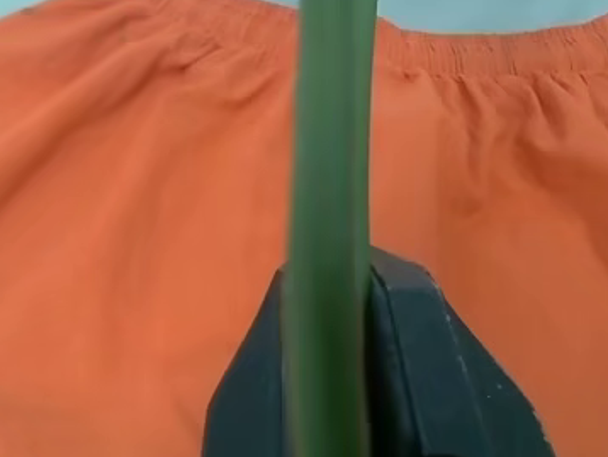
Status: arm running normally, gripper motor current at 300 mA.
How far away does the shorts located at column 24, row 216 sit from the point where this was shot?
The shorts located at column 24, row 216 appears at a camera distance of 238 mm.
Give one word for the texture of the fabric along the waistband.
Gathered
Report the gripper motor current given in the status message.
300 mA
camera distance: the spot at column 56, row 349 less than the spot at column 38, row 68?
Yes.
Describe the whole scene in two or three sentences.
An orange garment with a gathered elastic waistband is spread out over a pale blue surface. A blurry green strip runs vertically through the middle of the view, in front of dark gripper parts at the bottom.
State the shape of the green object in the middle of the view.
A long, straight vertical strip
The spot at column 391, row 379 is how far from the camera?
Relative to the camera, the spot at column 391, row 379 sits at a depth of 66 mm.
